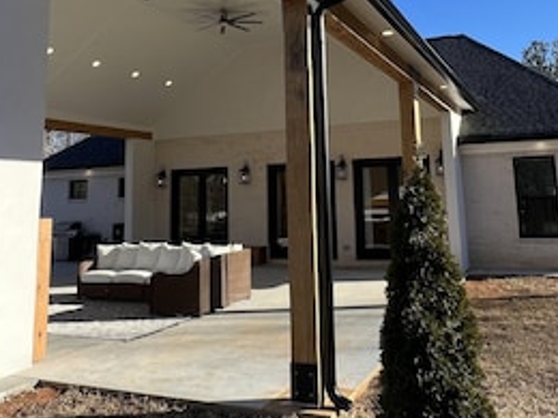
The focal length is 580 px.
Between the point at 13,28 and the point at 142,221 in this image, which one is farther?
the point at 142,221

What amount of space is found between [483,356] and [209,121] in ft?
30.6

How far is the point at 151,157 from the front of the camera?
46.6 ft

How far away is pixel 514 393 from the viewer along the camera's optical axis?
4.61 m

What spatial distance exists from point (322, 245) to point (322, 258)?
9 centimetres

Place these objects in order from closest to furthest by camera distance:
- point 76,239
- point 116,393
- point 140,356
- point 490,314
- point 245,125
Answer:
point 116,393 < point 140,356 < point 490,314 < point 245,125 < point 76,239

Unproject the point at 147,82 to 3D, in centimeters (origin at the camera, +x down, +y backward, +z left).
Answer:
(-271, -1192, 272)

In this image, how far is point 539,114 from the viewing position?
11.4 m

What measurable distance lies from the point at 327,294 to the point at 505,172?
8520 mm

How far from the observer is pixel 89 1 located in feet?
26.7

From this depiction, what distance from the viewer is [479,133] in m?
11.5

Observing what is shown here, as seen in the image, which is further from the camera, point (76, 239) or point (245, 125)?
point (76, 239)

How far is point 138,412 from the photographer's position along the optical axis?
430 cm

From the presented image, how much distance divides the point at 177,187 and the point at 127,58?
14.5 ft

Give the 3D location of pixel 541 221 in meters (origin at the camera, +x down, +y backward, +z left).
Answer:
(0.19, -11.33, -5.22)

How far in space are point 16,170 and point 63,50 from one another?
17.0ft

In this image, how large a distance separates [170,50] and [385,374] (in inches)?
374

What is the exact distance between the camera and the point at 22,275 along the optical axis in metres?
5.03

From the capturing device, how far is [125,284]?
29.0ft

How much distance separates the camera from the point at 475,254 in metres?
11.9

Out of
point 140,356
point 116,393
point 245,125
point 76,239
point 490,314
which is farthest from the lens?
point 76,239

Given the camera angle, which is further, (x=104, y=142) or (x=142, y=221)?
(x=104, y=142)

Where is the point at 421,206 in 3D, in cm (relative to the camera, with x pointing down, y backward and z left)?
(-3, -270, -67)
